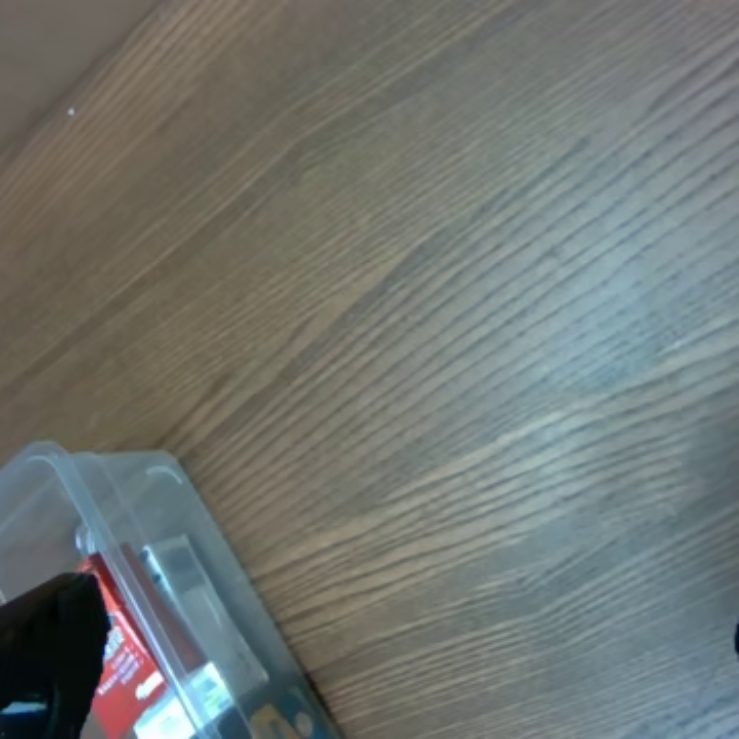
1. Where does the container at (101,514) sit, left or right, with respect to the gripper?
left
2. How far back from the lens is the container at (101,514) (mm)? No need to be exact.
363
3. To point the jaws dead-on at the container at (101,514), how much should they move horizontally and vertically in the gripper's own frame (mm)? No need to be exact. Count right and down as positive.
[-172, 153]
